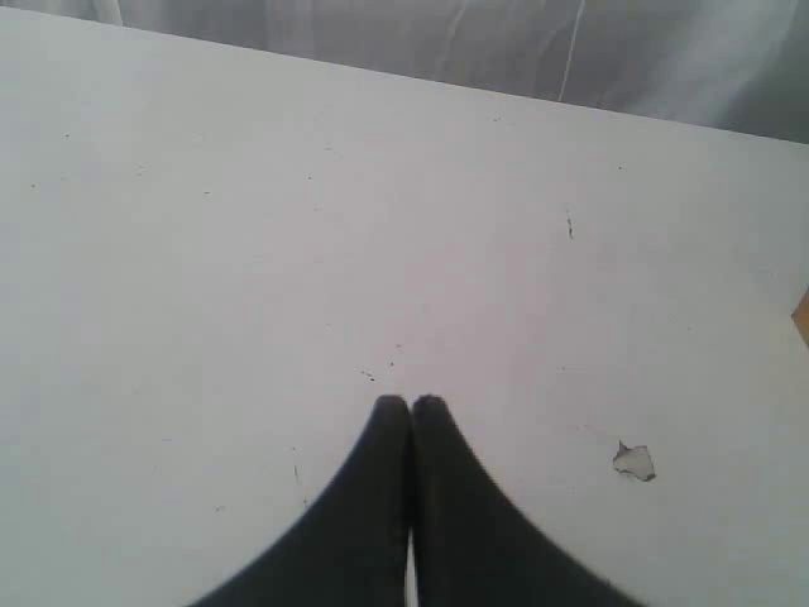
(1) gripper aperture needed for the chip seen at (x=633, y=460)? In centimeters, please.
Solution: Approx. 1.8 cm
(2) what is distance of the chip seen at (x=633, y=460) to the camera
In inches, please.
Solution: Approx. 12.0 in
